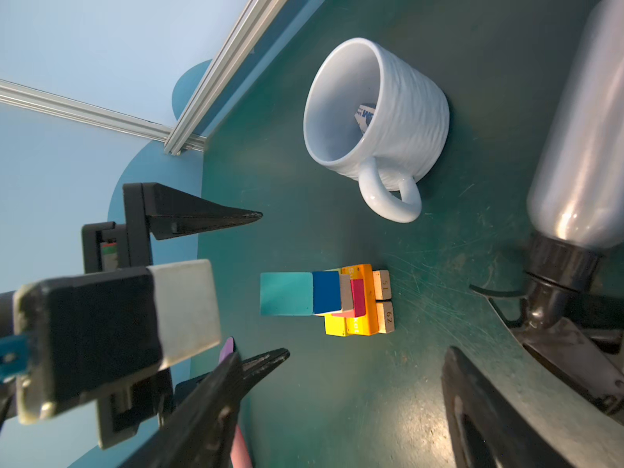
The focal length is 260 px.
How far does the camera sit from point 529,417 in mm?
162

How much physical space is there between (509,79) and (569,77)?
0.190 ft

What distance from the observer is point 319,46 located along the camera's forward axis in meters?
0.363

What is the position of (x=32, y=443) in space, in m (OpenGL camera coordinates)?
(-0.549, -0.386, -0.608)

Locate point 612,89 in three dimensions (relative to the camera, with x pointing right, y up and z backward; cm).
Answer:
(13.7, 6.1, -10.3)

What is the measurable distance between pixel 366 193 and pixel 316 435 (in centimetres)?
28.5

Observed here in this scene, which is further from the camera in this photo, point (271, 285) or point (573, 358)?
point (271, 285)

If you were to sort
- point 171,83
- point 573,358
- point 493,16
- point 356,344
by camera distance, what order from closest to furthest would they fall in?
point 573,358, point 493,16, point 356,344, point 171,83

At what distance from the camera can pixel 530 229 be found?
162 mm

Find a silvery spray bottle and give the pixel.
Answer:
(614, 121)

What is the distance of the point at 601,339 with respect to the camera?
0.405ft

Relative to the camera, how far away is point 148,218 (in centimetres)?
19.4

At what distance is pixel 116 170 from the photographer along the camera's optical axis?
0.704 m

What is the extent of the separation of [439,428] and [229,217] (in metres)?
0.228

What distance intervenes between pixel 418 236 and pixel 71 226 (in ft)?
2.515

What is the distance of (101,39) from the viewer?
47.4 cm

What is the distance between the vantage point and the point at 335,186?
1.047ft

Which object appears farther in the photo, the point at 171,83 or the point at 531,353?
the point at 171,83
